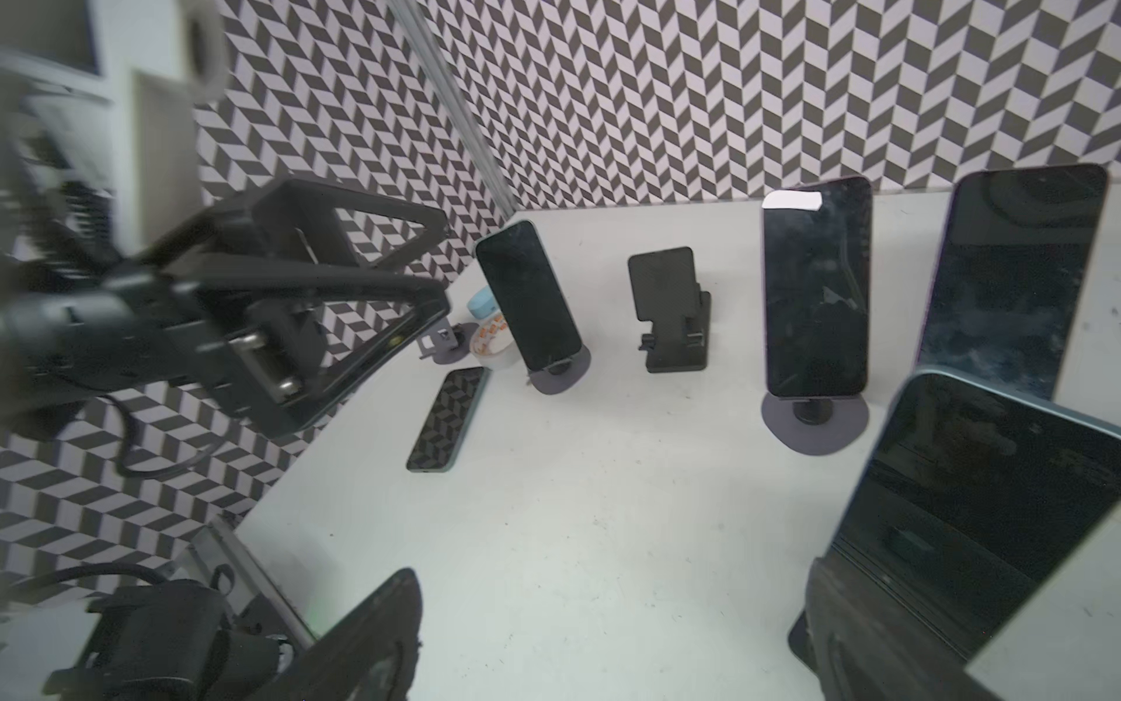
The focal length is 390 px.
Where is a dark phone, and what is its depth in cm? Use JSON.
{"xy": [511, 256], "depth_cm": 41.2}
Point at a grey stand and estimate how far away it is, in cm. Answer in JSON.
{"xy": [815, 427], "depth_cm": 34.6}
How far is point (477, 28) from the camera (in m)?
0.62
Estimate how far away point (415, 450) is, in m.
0.49
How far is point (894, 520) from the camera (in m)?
0.18
